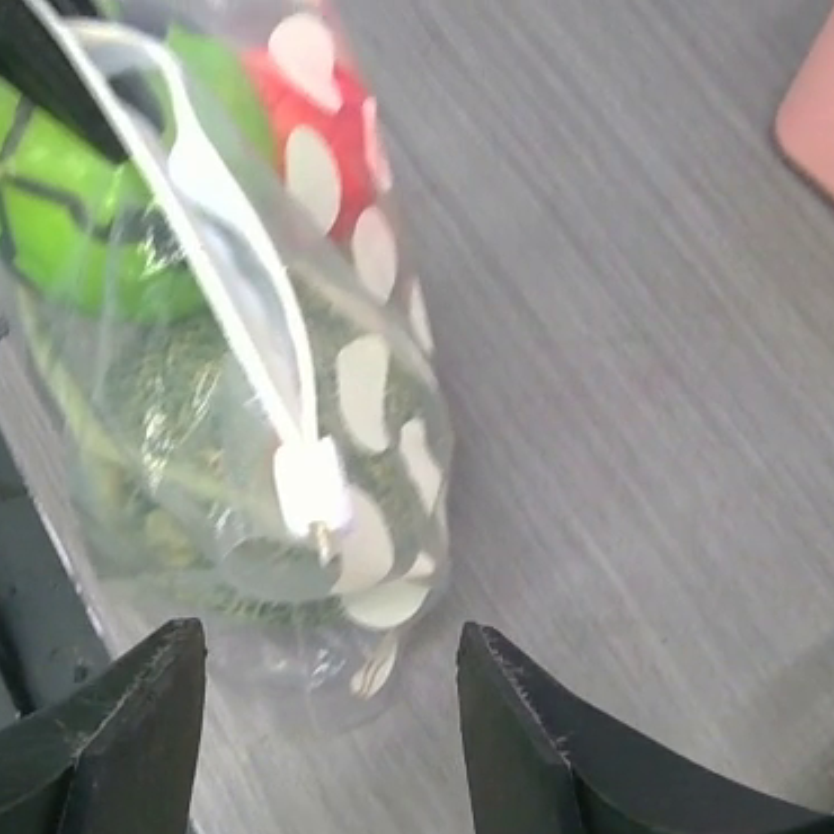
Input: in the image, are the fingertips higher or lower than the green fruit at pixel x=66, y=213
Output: Lower
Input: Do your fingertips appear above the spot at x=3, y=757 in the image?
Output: Yes
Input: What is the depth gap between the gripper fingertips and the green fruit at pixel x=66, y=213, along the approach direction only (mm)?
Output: 90 mm
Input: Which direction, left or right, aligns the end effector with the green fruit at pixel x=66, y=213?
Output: Left
